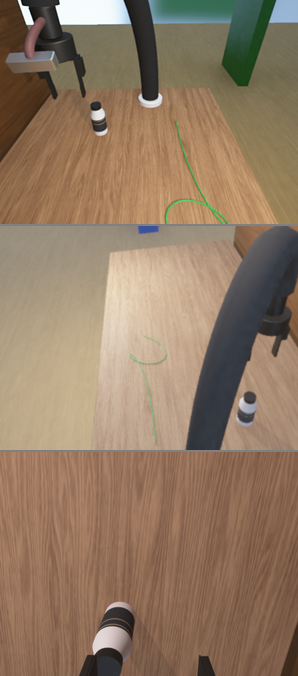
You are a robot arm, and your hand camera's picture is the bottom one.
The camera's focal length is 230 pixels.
Does the ray from the fingers go within 2.7 centimetres of the bottle @ column 114, row 638?
[1] Yes
[2] No
2
Would moving the gripper 3.7 centimetres in its pointing direction leave it still before the bottle @ column 114, row 638?
[1] Yes
[2] No
1
